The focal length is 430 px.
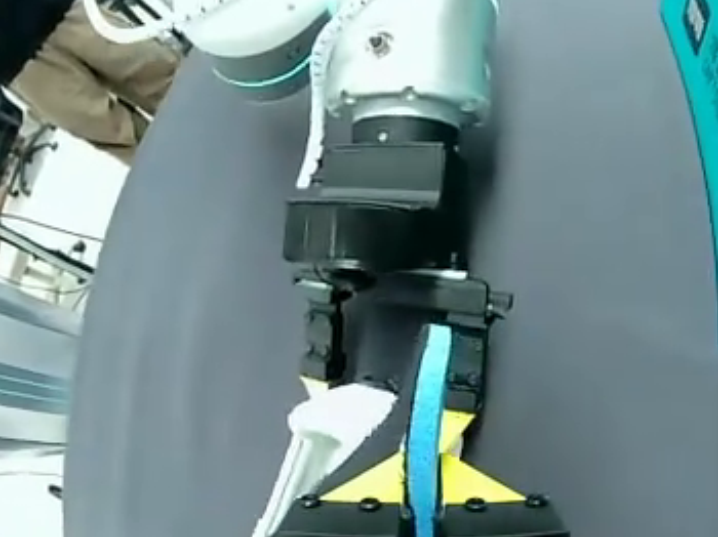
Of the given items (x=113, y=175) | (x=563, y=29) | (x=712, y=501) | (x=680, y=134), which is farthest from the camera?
(x=113, y=175)

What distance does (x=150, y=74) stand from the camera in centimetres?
122.9

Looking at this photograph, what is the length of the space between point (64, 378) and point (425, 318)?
74.4 centimetres

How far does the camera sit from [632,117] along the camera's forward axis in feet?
0.958

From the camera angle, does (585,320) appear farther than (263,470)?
No

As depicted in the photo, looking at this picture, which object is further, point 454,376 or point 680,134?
point 680,134

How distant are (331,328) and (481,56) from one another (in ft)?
0.613

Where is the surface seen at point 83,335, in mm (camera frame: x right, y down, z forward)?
(-355, 76, 463)

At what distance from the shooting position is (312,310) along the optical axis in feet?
0.917

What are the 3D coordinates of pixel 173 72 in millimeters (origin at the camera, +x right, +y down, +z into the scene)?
(-659, -672, 1283)

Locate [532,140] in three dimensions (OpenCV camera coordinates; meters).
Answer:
(0.137, -0.107, 0.319)

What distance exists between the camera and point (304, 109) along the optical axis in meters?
0.429

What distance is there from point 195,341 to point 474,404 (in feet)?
0.876

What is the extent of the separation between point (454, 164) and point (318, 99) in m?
0.095

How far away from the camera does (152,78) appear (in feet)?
4.081

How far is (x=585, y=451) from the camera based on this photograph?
229 mm

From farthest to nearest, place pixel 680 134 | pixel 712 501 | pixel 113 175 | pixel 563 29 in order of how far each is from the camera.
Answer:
pixel 113 175 > pixel 563 29 > pixel 680 134 > pixel 712 501

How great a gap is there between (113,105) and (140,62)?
19.1 cm

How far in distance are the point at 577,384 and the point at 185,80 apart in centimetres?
62.2

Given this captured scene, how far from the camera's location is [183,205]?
0.452 m

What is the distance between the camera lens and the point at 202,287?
1.302ft

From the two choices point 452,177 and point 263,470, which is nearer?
point 452,177

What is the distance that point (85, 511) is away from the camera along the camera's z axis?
0.379 m
